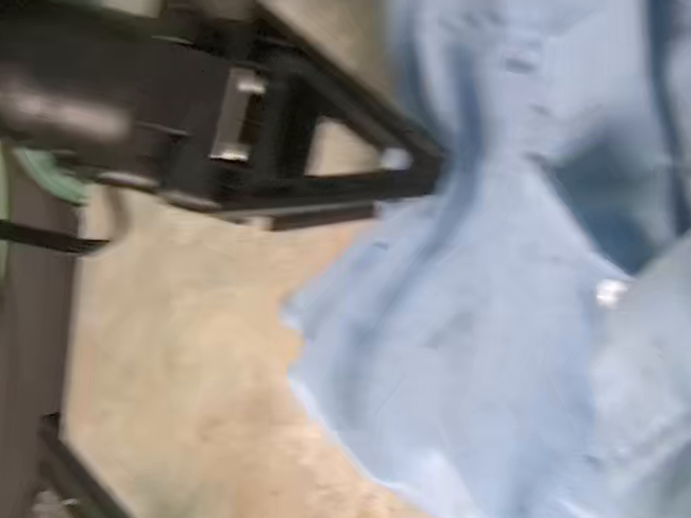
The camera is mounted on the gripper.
How far does the camera sit from the point at 182,375? I need it in m. A rough figure will do.

0.51m

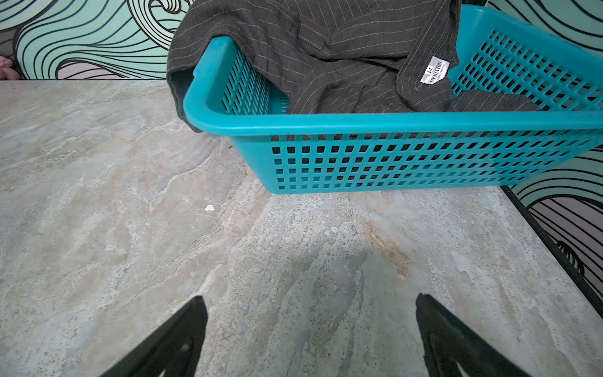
How far does the camera sit from the point at 491,133? I need it in m. A rough figure will do.

0.15m

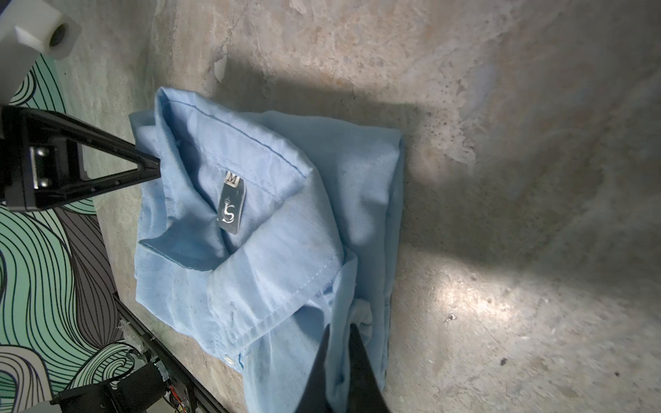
How far does the camera sit from the point at 415,298? I need it in m. A rough figure will do.

0.13m

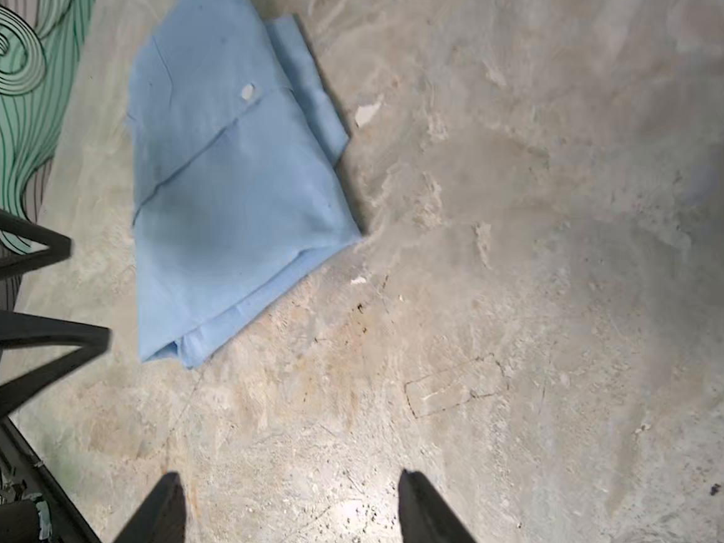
How far does the camera sit from the point at 425,176? I need it in m. A rough figure will do.

0.27m

